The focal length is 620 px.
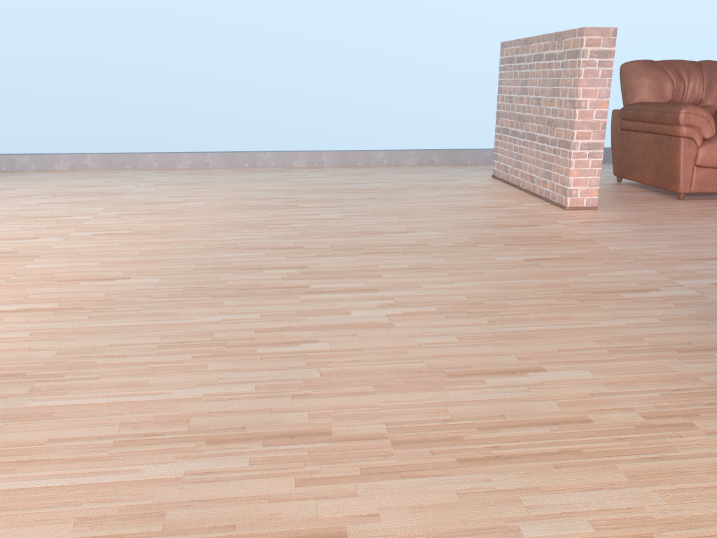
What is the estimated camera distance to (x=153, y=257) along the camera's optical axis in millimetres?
2788

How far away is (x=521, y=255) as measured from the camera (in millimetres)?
2833

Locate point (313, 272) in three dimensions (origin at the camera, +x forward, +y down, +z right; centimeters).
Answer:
(258, 1, -19)

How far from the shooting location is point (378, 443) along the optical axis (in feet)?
4.44

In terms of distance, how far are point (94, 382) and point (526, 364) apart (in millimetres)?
1168

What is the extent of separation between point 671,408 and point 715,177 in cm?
322

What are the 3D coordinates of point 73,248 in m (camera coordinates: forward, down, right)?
(2.94, -0.10, -1.35)

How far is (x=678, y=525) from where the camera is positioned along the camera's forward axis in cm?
111

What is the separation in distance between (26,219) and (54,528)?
2.89 m

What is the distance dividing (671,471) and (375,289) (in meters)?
1.28

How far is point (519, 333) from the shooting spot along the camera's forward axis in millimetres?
1948

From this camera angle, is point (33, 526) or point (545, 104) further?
point (545, 104)

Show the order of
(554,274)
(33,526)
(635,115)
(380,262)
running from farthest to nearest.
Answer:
(635,115) > (380,262) > (554,274) > (33,526)

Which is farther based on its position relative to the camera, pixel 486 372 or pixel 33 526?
pixel 486 372

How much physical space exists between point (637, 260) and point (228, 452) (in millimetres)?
2120

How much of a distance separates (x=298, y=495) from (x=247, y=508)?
0.32 feet

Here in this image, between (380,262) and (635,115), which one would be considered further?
(635,115)

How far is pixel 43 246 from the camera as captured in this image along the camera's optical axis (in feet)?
9.71

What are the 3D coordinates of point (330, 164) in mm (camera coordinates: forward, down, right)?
(5796, -977, -258)

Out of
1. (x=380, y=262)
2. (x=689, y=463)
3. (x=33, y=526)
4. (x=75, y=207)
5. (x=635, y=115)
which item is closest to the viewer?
(x=33, y=526)

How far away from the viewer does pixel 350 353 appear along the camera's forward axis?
5.92 ft

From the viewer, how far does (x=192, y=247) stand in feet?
9.69

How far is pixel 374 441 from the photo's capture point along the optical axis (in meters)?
1.36
